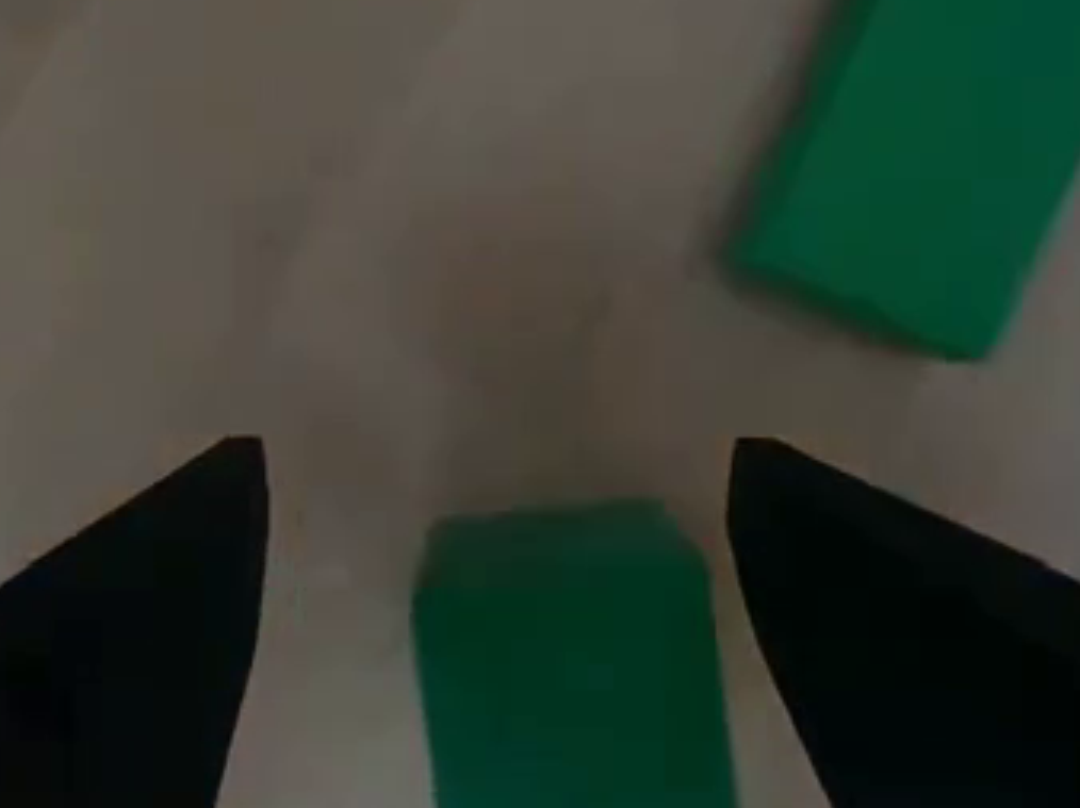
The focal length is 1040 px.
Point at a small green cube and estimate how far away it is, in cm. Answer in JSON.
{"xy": [567, 675], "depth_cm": 9.9}
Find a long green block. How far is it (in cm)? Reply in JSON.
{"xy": [1001, 39], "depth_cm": 11.2}
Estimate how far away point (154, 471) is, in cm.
13.4
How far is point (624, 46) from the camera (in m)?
0.129
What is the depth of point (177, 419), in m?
0.134
